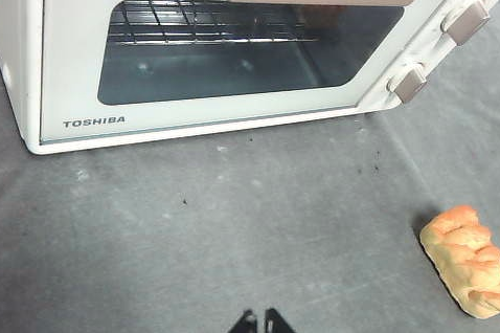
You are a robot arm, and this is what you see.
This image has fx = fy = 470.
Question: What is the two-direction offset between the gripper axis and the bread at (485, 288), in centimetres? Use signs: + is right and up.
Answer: (19.9, -14.2)

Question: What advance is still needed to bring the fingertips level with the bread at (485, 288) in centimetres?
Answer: 25.9

